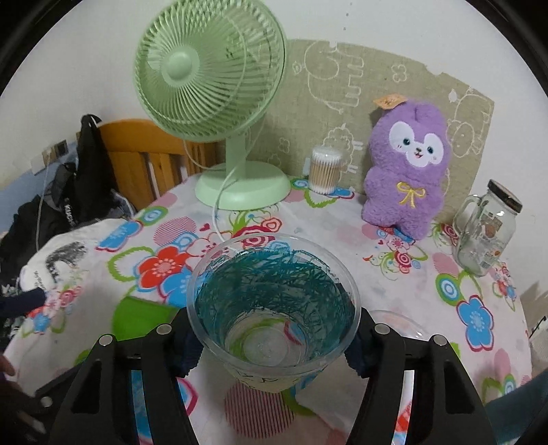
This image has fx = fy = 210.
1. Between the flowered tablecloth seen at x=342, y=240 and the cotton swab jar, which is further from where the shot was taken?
The cotton swab jar.
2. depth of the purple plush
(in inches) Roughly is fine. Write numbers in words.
Ten inches.
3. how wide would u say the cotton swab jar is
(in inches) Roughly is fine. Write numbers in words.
Two inches.
